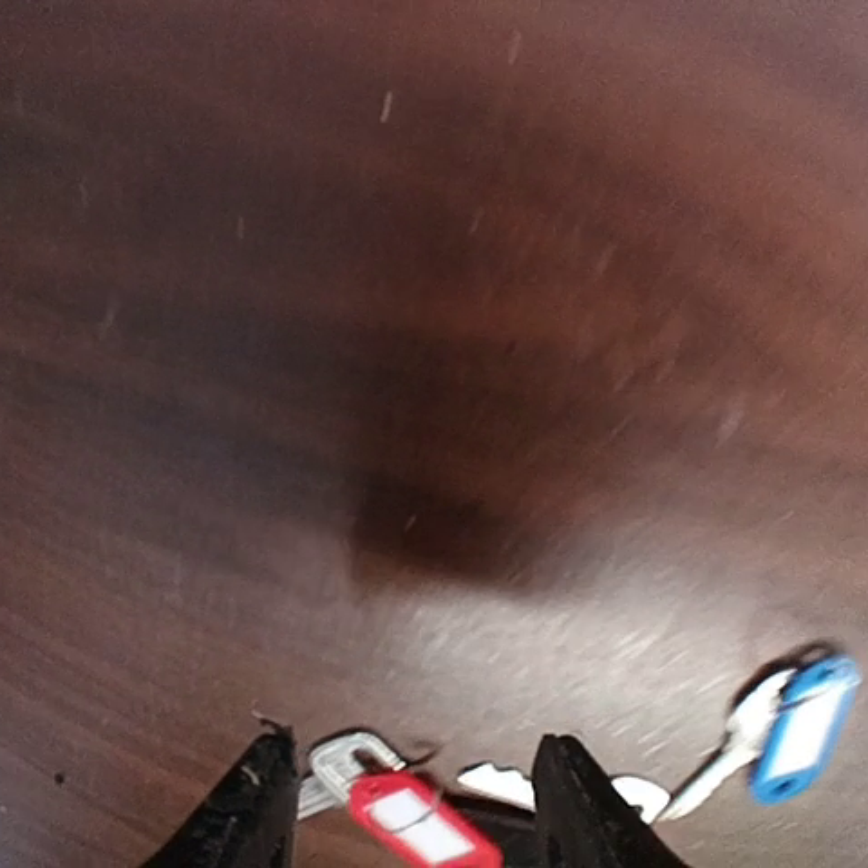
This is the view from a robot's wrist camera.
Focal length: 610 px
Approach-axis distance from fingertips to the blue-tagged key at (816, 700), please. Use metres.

Estimated 0.02 m.

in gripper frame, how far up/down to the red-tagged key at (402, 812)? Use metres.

Shift 0.05 m down.

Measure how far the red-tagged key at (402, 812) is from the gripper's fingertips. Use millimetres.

Around 53 mm to the red-tagged key at (402, 812).

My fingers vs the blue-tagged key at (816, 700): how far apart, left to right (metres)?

Something like 0.10 m to the right.

